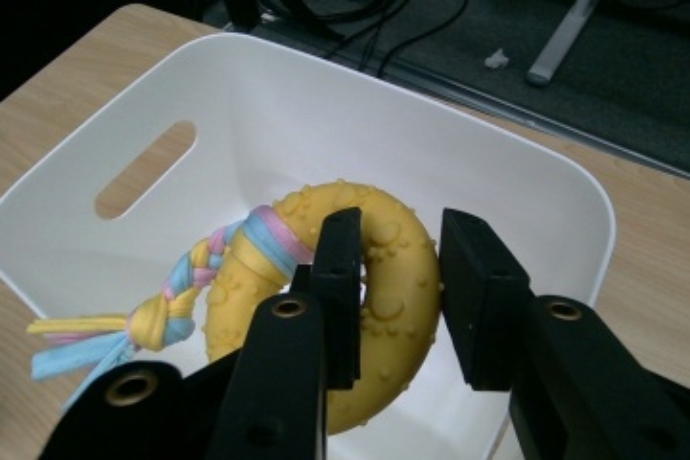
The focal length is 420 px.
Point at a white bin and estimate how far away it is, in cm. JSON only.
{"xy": [278, 123], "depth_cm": 30.5}
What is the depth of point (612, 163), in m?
0.355
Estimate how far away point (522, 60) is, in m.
1.286
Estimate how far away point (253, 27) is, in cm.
149.9
